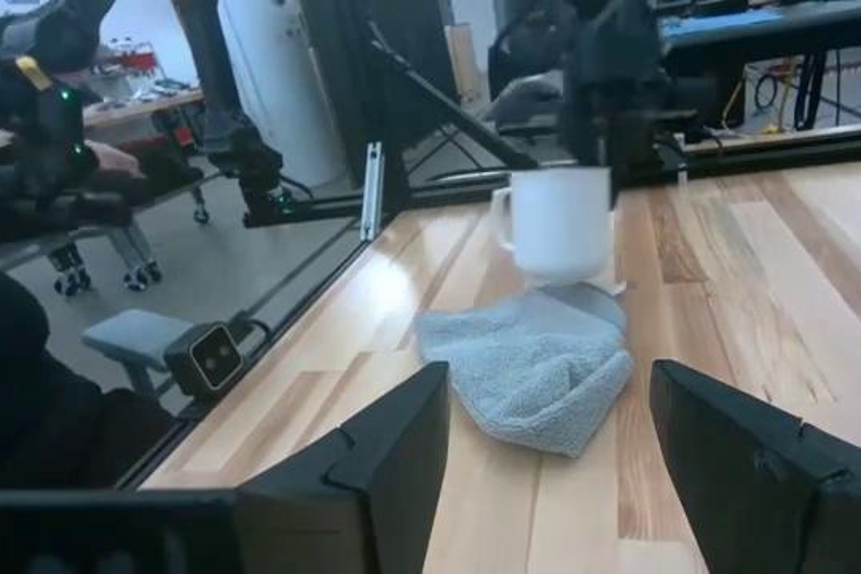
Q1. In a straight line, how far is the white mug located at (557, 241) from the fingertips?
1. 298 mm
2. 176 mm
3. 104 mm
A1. 1. 298 mm

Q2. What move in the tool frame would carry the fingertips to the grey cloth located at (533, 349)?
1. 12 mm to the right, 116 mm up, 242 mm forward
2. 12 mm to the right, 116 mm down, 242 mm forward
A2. 2. 12 mm to the right, 116 mm down, 242 mm forward

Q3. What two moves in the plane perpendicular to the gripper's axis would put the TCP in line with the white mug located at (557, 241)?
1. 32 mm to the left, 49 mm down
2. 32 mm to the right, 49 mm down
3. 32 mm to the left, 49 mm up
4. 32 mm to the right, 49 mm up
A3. 2. 32 mm to the right, 49 mm down

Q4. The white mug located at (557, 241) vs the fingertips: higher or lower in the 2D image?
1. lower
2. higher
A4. 2. higher

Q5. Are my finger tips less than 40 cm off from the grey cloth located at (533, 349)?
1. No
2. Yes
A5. 2. Yes

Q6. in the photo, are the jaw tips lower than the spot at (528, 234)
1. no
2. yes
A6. 2. yes

